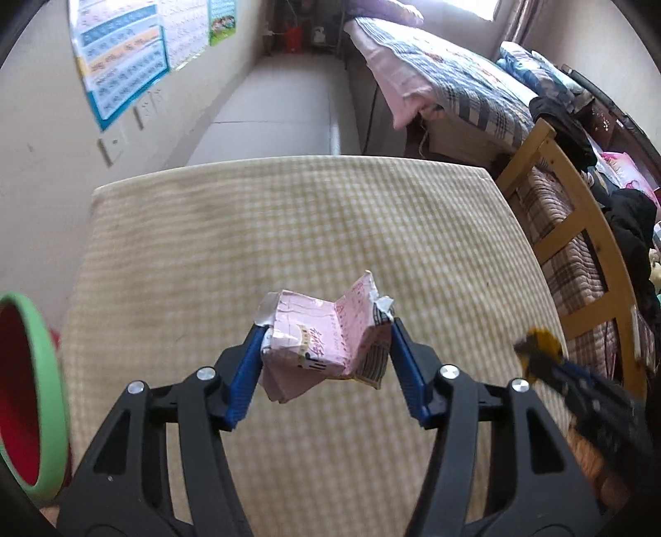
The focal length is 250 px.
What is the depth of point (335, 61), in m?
1.696
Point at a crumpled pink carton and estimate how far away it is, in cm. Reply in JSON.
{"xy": [326, 341], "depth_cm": 10.4}
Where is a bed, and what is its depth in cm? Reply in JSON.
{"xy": [455, 83], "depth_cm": 40.1}
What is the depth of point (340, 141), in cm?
104.3
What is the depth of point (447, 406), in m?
0.062
